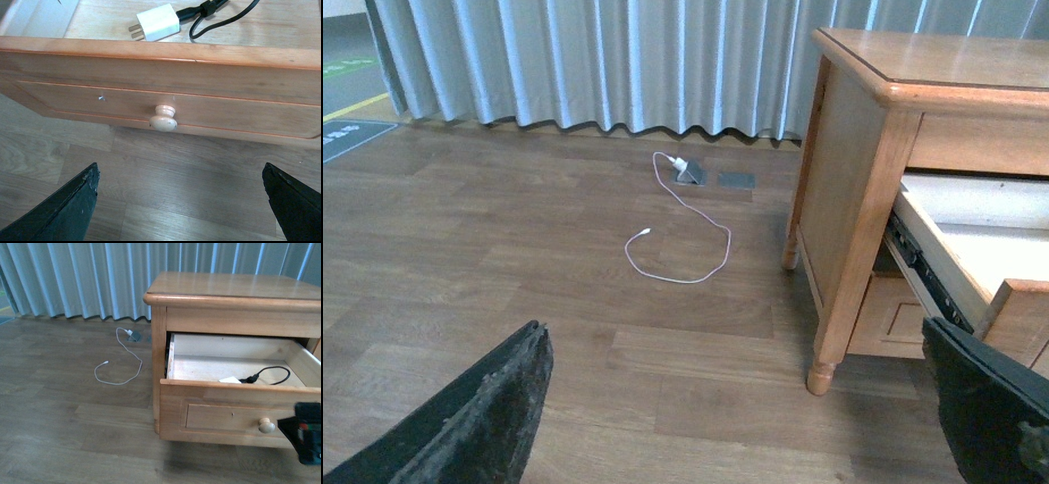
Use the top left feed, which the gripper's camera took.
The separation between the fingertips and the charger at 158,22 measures 21cm.
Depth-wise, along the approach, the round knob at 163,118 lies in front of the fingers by 7cm.
